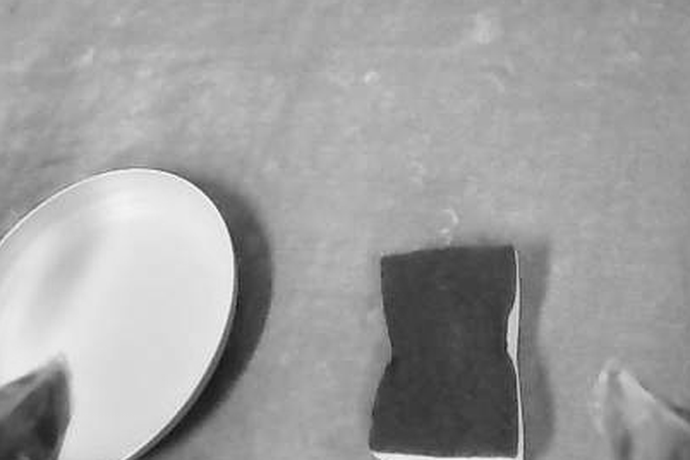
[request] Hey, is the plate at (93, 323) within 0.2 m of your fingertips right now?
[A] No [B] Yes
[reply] A
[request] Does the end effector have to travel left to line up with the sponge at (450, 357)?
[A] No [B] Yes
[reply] A
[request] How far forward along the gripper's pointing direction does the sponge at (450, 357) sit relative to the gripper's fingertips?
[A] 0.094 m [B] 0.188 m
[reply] B
